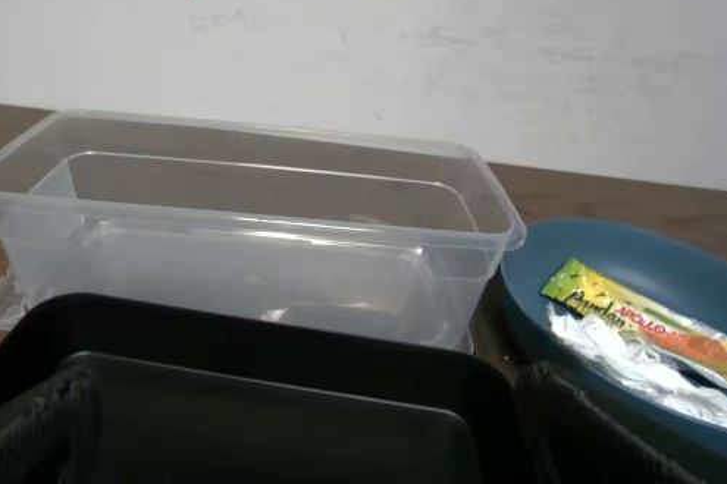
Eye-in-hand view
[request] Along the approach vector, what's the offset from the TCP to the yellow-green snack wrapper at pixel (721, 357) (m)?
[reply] 0.171
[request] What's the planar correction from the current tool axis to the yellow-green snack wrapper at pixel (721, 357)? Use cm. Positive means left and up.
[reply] -27.6, -14.7
